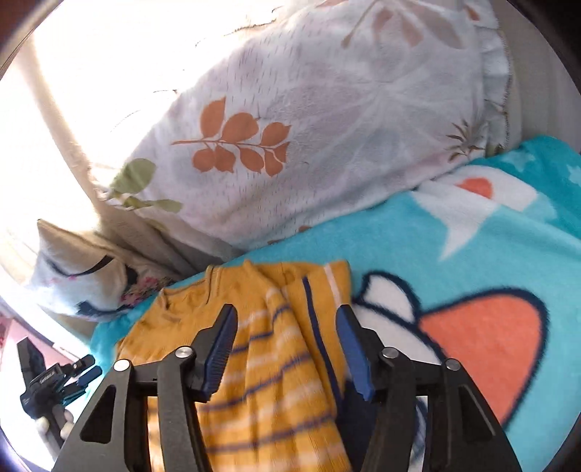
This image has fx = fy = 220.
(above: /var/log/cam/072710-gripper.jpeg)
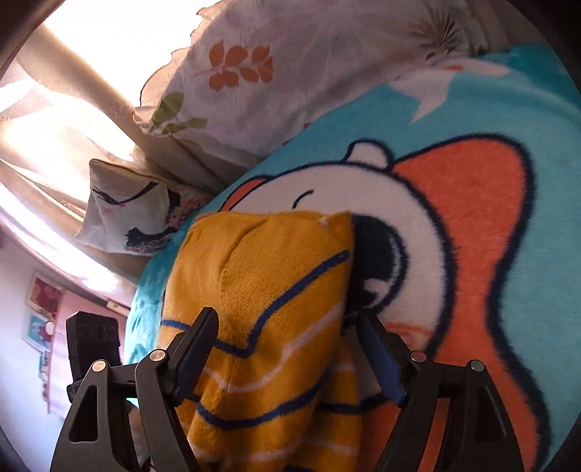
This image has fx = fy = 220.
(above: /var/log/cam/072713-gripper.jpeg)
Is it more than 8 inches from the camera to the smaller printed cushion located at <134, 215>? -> Yes
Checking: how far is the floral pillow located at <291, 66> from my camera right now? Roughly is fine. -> 7 inches
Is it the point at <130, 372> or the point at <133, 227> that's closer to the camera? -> The point at <130, 372>
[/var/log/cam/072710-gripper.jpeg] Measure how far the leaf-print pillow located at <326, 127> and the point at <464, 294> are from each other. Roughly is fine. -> 7 inches
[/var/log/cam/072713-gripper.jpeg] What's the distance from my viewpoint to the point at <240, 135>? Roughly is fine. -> 11 inches
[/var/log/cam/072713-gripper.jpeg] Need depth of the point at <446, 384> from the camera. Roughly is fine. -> 2 inches
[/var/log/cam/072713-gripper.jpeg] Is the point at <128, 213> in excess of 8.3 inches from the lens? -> Yes
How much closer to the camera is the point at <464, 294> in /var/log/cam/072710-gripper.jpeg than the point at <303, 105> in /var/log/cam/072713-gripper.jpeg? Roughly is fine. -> 4 inches
